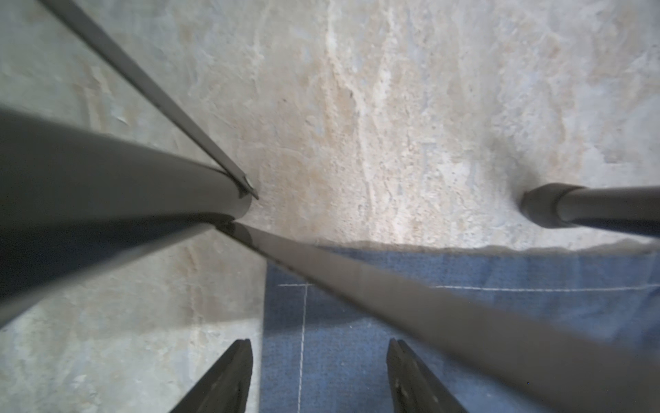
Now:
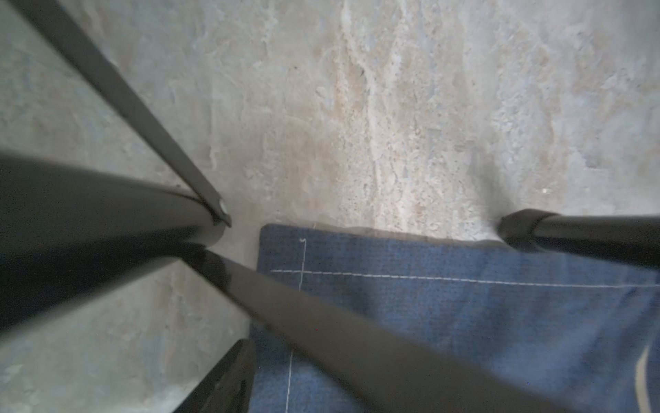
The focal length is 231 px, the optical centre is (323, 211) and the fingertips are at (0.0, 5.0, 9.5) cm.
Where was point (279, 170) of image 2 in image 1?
[277, 200]
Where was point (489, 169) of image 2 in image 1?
[490, 177]
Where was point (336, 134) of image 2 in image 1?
[327, 159]
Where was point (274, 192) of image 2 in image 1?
[273, 221]
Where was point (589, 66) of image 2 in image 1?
[610, 49]
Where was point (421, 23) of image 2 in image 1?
[411, 33]
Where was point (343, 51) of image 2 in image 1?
[330, 76]
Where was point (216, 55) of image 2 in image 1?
[210, 100]
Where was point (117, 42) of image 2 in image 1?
[123, 101]
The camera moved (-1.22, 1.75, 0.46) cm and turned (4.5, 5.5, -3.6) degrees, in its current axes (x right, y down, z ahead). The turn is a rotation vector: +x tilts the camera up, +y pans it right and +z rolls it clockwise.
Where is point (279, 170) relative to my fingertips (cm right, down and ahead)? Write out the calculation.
Same point in image 1: (277, 200)
Lens distortion: small
Without the rotation = (277, 200) rotated by (-4.5, -5.5, 3.6) degrees = (254, 214)
Disparity in y = 214 − 170 = 44 px
Pixels from centre = 214 − 211 = 3 px
Depth = (focal length × move down − pixels from centre × move ahead) / disparity = (231 × 1.75 − 3 × 0.46) / 44 = (404.25 − 1.38) / 44 = 402.87 / 44 = 9.2 cm
Right of the camera = (x − centre x) × depth / focal length = (279 − 323) × 9.2 / 231 = -1.8 cm
Down from the camera = (y − centre y) × depth / focal length = (170 − 211) × 9.2 / 231 = -1.6 cm
Offset = (right, down, depth) − fingertips = (-1.8, -1.6, 9.2) − (0.0, 5.0, 9.5) = (-1.8, -6.6, -0.3) cm
Would the fingertips close on that exact spot? no
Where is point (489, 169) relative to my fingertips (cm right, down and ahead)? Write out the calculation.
Same point in image 1: (490, 177)
Lens distortion: small
Without the rotation = (490, 177) rotated by (-4.5, -5.5, 3.6) degrees = (459, 206)
Disparity in y = 206 − 169 = 37 px
Pixels from centre = 206 − 211 = -5 px
Depth = (focal length × move down − pixels from centre × move ahead) / disparity = (231 × 1.75 − (-5) × 0.46) / 37 = (404.25 − (-2.3)) / 37 = 406.55 / 37 = 11.0 cm
Right of the camera = (x − centre x) × depth / focal length = (489 − 323) × 11.0 / 231 = 7.9 cm
Down from the camera = (y − centre y) × depth / focal length = (169 − 211) × 11.0 / 231 = -2.0 cm
Offset = (right, down, depth) − fingertips = (7.9, -2.0, 11.0) − (0.0, 5.0, 9.5) = (7.9, -7.0, 1.5) cm
Would the fingertips close on that exact spot? no
